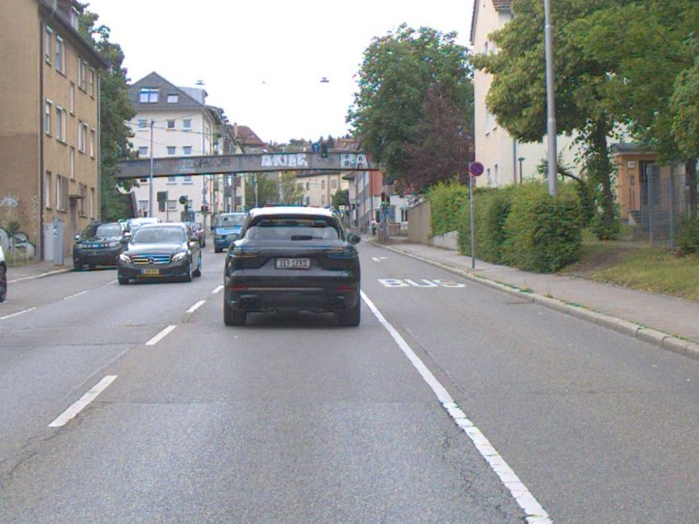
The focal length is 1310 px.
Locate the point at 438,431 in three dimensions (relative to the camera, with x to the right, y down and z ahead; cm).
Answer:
(65, 118, 958)

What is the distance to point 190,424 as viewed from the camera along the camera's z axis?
9.99 metres

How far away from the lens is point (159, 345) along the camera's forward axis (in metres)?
15.9

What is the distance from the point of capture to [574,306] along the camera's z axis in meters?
21.6

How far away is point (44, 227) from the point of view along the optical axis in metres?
52.0

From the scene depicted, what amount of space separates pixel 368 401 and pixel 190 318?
9.23 m

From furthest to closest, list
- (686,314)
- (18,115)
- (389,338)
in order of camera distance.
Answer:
(18,115) > (686,314) > (389,338)

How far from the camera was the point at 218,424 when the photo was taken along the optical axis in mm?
9950

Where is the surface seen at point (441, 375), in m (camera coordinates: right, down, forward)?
(0.91, 1.07, 13.01)

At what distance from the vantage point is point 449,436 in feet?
30.9

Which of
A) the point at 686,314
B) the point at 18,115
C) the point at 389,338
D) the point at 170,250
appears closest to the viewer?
the point at 389,338

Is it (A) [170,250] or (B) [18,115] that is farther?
(B) [18,115]

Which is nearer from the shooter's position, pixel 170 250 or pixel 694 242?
pixel 694 242

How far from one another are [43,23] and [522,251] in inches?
993

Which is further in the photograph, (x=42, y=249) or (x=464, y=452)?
(x=42, y=249)

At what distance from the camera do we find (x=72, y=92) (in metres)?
59.6

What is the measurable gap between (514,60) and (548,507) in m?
38.2

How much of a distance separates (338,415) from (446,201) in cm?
5017

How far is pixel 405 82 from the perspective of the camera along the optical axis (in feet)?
246

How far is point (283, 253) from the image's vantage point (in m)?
17.8

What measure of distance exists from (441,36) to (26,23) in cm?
3186

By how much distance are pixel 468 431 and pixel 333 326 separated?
914 centimetres

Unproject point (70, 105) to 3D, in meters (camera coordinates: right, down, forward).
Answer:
(-12.44, -6.67, 58.11)
